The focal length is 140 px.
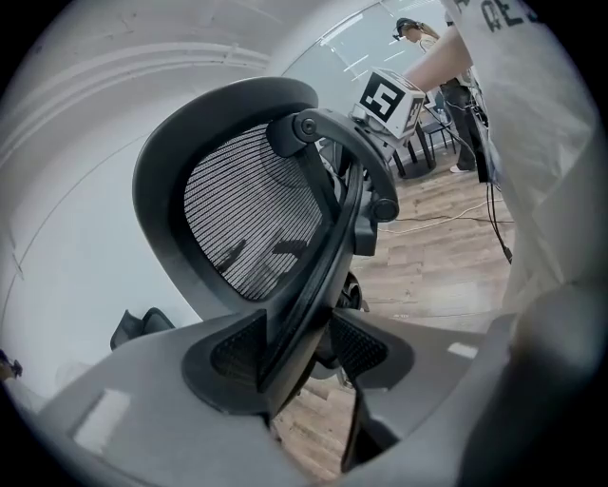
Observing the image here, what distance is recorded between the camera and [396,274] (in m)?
0.933

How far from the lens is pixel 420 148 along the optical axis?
1.641 metres

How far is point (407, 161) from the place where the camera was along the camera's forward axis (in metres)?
1.863

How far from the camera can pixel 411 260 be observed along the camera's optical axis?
91.3 centimetres

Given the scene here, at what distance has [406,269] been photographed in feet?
2.956

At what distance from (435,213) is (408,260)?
1.812ft

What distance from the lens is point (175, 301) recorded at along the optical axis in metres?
0.779

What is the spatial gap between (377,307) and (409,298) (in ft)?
0.737

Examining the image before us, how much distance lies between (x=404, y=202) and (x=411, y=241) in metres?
0.597

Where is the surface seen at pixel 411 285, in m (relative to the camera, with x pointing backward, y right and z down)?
(-0.794, 0.725, 0.307)

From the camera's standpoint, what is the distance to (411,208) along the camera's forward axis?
1238 millimetres

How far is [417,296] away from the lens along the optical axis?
72.3 centimetres

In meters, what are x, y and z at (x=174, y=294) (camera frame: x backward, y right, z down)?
(-0.789, -0.924, 0.394)

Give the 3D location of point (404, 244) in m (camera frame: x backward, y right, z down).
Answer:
(-1.052, 0.848, 0.044)

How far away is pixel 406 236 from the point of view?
3.586 feet

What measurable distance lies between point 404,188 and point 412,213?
52.5 centimetres
